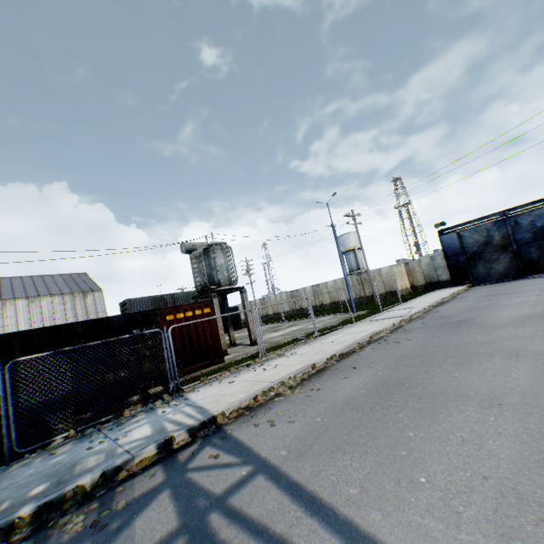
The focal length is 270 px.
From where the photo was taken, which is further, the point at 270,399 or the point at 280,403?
the point at 270,399

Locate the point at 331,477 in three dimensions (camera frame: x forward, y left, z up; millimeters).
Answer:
(3541, -769, -2672)

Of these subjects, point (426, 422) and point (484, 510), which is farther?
point (426, 422)

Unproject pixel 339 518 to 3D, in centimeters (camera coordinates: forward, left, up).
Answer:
(287, -71, -260)

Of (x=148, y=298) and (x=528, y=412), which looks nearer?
(x=528, y=412)

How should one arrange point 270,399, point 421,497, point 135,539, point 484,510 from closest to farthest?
point 484,510 < point 421,497 < point 135,539 < point 270,399

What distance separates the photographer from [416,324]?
510 inches

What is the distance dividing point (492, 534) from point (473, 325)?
970 centimetres

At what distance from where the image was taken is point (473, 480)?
2.98 metres

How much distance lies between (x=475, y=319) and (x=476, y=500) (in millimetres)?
10562

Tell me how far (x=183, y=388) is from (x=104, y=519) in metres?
5.04

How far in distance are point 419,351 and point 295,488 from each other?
6442 mm

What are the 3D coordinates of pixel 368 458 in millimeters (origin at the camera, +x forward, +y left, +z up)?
(3756, -1332, -2576)

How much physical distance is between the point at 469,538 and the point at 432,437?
5.44 ft

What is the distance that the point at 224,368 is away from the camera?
36.8 ft

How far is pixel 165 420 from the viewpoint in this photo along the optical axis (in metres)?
6.54

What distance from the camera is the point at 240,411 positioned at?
258 inches

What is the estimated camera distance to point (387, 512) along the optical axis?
9.23ft

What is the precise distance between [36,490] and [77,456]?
1009 mm

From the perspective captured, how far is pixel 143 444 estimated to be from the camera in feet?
17.8

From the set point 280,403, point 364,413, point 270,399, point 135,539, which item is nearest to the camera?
point 135,539

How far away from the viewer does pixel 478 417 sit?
163 inches

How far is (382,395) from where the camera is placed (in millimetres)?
5719
